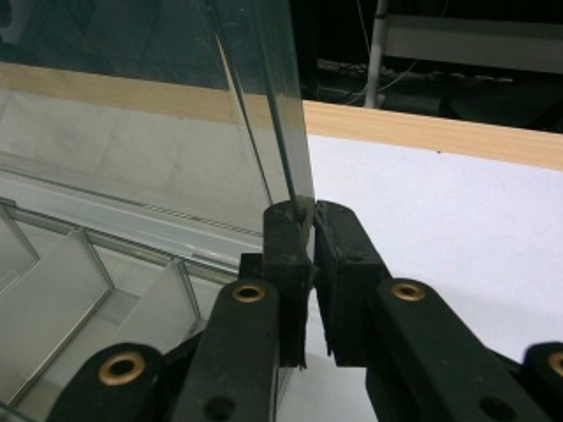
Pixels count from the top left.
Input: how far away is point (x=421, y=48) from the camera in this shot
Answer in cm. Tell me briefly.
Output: Maybe 139.5 centimetres.
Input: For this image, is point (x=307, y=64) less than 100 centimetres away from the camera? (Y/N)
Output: N
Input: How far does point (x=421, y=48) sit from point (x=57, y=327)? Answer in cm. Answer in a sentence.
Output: It's about 152.0 centimetres.
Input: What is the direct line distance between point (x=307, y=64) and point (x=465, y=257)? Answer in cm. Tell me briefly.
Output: Just about 154.5 centimetres.
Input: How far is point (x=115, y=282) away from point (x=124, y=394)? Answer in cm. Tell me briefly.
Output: ~13.9 centimetres
